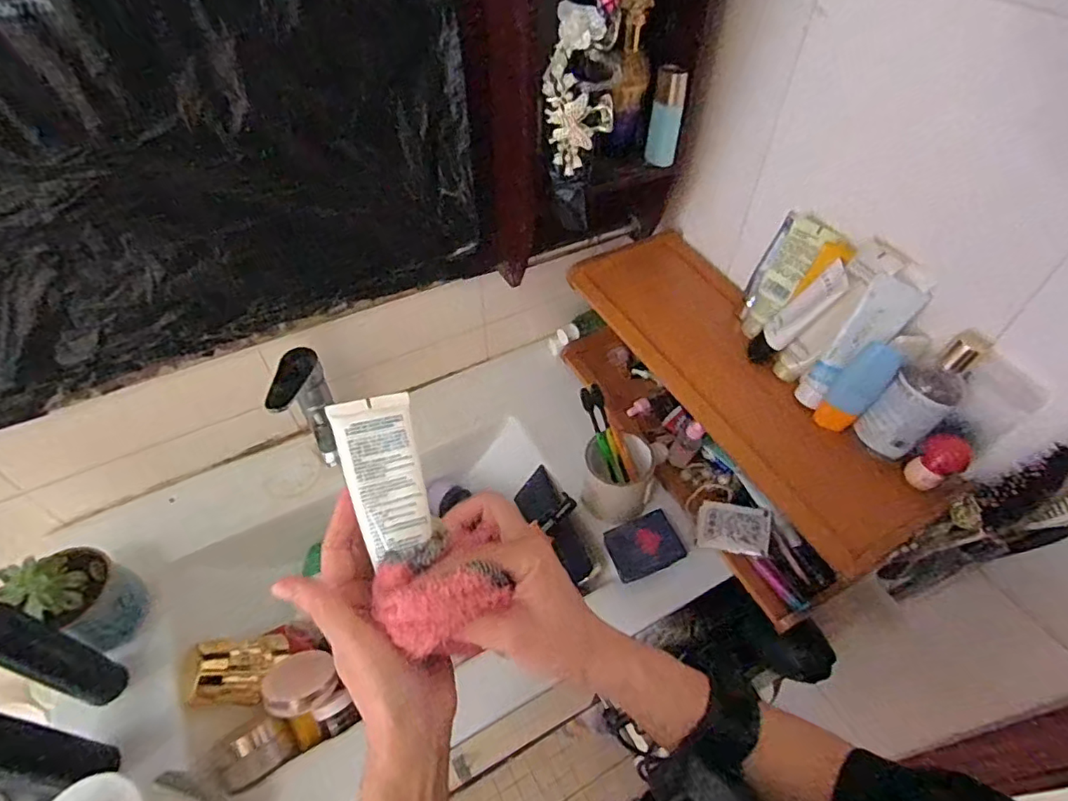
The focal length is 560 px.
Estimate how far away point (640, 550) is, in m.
0.680
